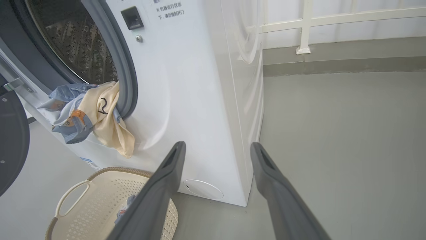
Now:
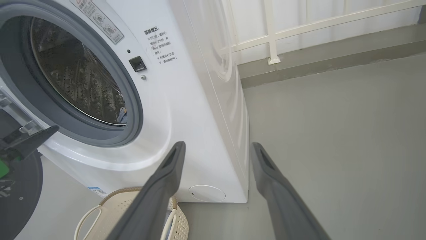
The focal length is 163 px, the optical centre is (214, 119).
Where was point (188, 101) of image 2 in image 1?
[193, 80]
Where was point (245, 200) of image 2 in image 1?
[244, 204]
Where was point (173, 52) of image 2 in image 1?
[179, 3]
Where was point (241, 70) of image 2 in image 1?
[265, 55]
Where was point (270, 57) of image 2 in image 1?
[299, 46]
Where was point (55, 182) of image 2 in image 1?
[55, 144]
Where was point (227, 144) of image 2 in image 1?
[236, 142]
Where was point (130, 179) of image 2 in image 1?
[123, 158]
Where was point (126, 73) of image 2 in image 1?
[118, 30]
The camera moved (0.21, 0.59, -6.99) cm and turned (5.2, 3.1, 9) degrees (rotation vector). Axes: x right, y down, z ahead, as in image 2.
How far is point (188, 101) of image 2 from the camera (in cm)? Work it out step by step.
Match in image 1: (193, 80)
Lens distortion: small
Without the rotation = (193, 80) rotated by (-5.2, -3.1, -9) degrees = (180, 99)
Shift in x = 180 - 188 = -8 px, too small to triangulate
Depth by eye ≈ 26.2 cm
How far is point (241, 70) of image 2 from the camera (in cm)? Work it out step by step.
Match in image 1: (265, 55)
Lens distortion: small
Without the rotation = (265, 55) rotated by (-5.2, -3.1, -9) degrees = (245, 66)
Shift in x = 245 - 241 = 4 px, too small to triangulate
Depth by eye ≈ 103.0 cm
